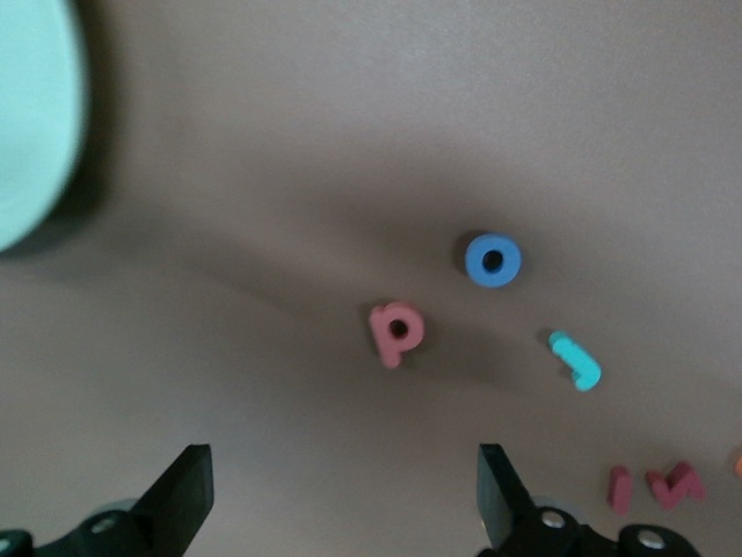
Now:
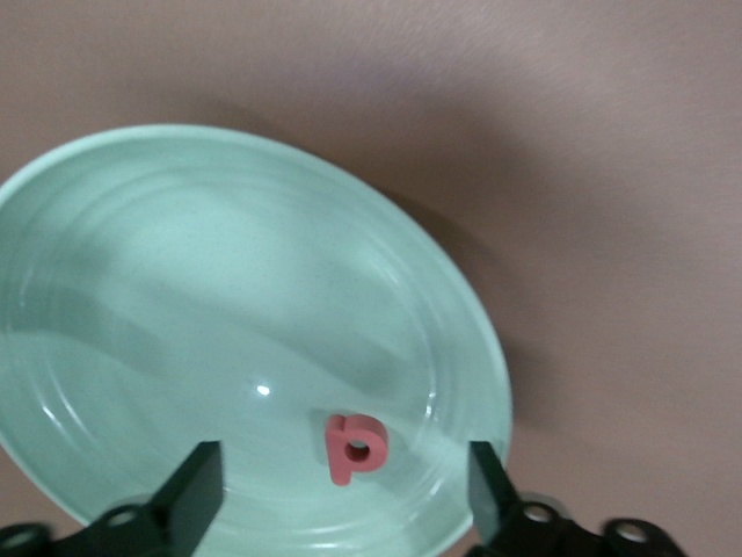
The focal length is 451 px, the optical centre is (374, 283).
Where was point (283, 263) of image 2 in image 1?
out of view
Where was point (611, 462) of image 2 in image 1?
[232, 107]
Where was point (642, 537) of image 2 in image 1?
on the gripper
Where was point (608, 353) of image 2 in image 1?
out of view
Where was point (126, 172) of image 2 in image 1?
out of view
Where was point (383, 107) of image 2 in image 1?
out of view
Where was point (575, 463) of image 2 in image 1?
[203, 113]
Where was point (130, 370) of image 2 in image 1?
out of view
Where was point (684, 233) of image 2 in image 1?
out of view
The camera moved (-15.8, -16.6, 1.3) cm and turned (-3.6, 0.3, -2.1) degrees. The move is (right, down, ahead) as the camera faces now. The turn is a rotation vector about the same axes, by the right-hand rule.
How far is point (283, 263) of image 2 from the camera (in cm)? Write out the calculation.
Match in image 1: out of view, so can't triangulate
Depth by eye ≈ 15.3 cm
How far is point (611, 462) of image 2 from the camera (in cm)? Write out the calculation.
Match in image 1: (232, 107)
Lens distortion: small
Corrected for the turn = (232, 107) rotated by (3.6, -0.3, 2.1) degrees = (233, 68)
Disparity in y = 68 − 462 = -394 px
Pixels from centre = 68 − 283 = -215 px
Depth = (focal length × move down − pixels from centre × move ahead) / disparity = (451 × (-16.6) − (-215) × 1.3) / (-394) = (-7486.6 − (-279.5)) / (-394) = -7207.1 / (-394) = 18.3 cm
